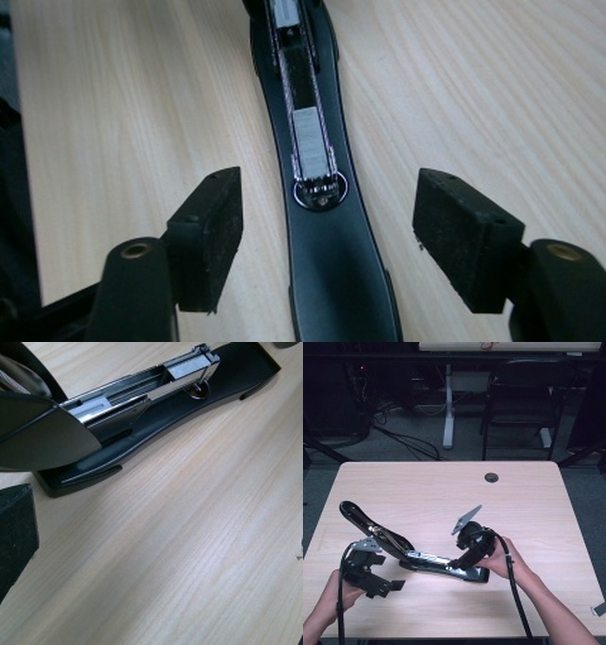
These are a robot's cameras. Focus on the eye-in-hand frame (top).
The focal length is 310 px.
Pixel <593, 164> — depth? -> Approximately 16.1 cm.
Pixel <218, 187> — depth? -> Approximately 8.5 cm.
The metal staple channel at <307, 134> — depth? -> Approximately 14.1 cm.
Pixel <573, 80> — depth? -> Approximately 17.4 cm.
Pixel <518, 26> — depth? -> Approximately 18.8 cm.
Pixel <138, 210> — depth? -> Approximately 18.5 cm.
